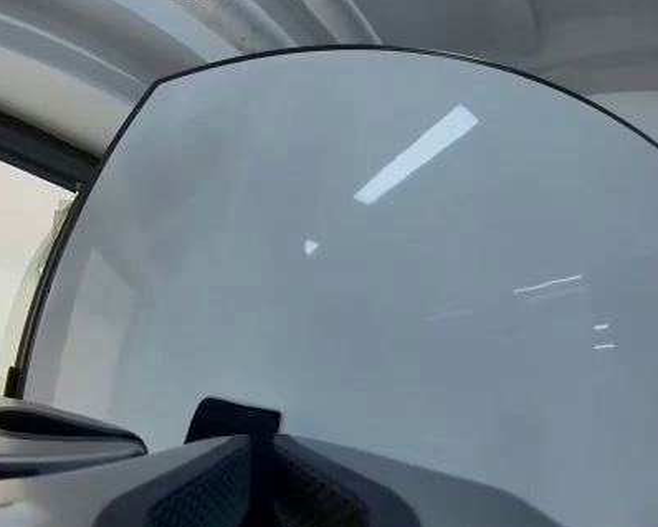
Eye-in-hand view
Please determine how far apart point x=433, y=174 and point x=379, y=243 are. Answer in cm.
about 9.3 cm

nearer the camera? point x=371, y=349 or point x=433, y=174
point x=371, y=349

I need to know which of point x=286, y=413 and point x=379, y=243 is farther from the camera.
point x=379, y=243

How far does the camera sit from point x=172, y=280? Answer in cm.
about 19.5 cm

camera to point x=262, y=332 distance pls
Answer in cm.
about 17.5 cm

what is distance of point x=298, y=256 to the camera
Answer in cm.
about 20.0 cm

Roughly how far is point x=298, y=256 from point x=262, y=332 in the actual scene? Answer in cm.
about 6.7 cm

